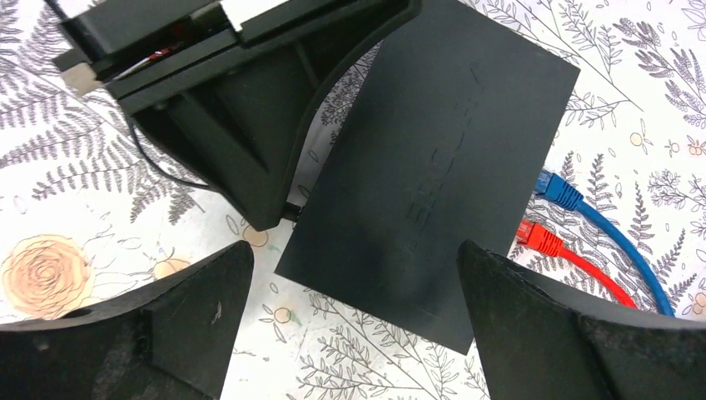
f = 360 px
At what distance from the camera does pixel <386, 74> appear? Tell me briefly.
The depth of pixel <386, 74> is 171mm.
Checking: how far is pixel <500, 228> from pixel <574, 123>? Tell me briefly.
distance from pixel <500, 228> to pixel <574, 123> is roughly 92mm
distance camera pixel <82, 352>
Tell me briefly.
The distance between the lens and pixel <82, 352> is 58mm.
